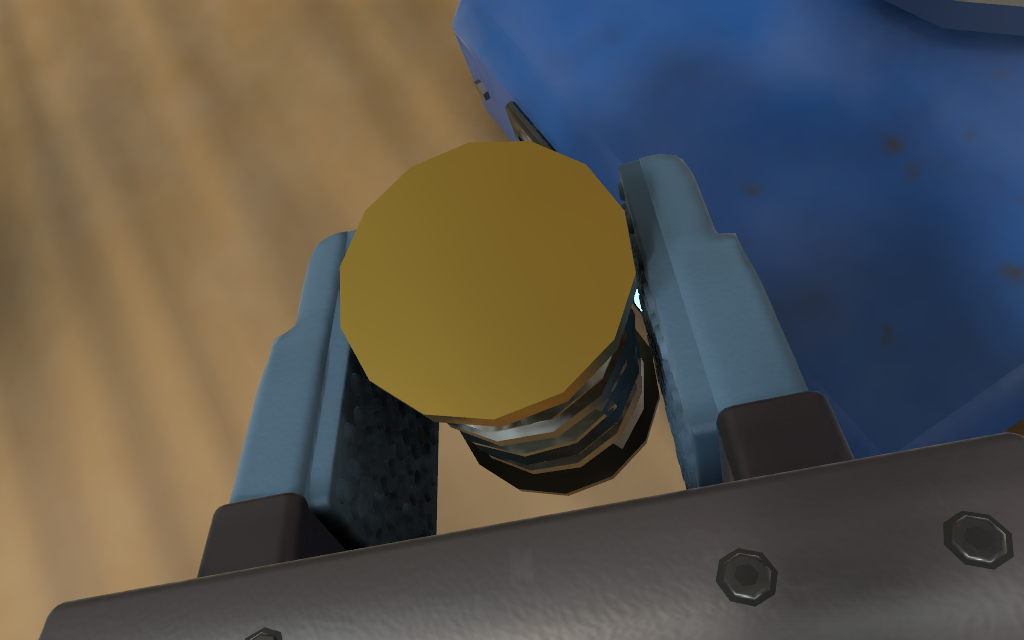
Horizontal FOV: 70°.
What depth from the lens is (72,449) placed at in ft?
1.009

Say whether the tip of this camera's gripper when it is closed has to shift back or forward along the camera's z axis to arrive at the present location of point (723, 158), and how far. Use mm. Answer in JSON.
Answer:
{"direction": "forward", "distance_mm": 80}

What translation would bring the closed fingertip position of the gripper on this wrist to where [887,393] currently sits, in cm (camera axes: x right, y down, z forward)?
(9.1, 2.6, 4.7)

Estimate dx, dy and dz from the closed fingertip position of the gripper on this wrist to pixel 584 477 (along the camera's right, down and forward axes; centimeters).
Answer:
(1.3, 3.8, 0.8)

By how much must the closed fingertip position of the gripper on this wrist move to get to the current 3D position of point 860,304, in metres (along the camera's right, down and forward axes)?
(0.088, 0.004, 0.056)

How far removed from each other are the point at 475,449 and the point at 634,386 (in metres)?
0.035

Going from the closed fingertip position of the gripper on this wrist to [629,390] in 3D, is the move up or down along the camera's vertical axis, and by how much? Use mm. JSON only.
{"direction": "down", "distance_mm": 19}

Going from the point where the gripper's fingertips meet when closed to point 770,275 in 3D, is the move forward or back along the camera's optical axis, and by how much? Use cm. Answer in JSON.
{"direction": "forward", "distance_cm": 6.4}

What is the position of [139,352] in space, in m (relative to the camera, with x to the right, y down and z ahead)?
(-0.162, 0.014, 0.318)

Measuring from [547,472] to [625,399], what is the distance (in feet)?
0.089

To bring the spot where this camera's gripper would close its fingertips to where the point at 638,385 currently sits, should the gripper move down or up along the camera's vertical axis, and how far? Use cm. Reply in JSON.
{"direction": "down", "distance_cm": 1.9}

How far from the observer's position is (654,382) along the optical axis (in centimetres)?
14.3

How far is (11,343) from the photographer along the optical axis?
0.335 meters

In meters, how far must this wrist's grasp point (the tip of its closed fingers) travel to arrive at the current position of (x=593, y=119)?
0.111

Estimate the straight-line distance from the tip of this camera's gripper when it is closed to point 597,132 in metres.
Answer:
0.108

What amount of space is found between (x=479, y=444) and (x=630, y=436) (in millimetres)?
35

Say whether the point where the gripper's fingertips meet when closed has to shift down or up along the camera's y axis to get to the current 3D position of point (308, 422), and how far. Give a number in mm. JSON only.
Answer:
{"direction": "down", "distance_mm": 21}

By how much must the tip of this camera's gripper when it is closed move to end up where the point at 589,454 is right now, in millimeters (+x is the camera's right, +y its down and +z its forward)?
(13, 32, -1)

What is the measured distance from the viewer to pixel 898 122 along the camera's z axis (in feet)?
0.666

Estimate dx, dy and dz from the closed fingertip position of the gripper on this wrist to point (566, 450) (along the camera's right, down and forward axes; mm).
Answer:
(8, 29, -8)
